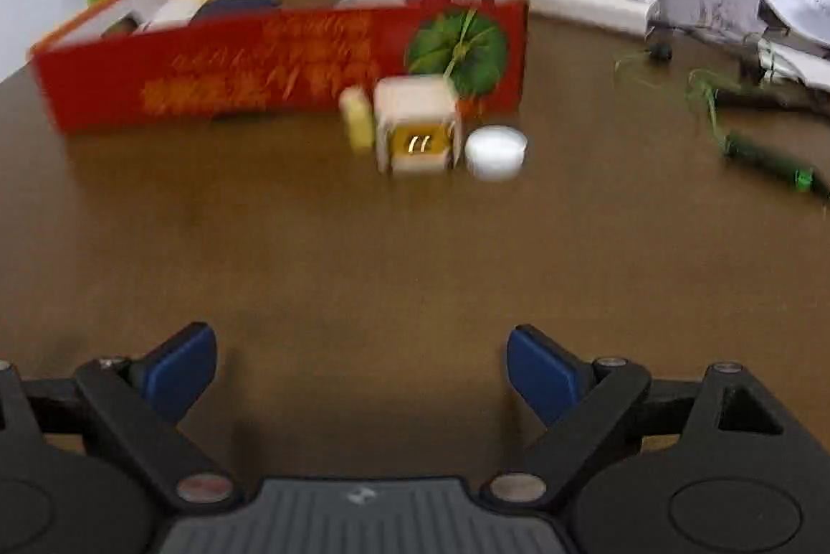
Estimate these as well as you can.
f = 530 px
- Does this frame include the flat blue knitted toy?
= No.
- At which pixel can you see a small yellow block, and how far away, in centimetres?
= (358, 116), 28.2 cm
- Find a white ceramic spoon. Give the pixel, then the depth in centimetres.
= White ceramic spoon not found.
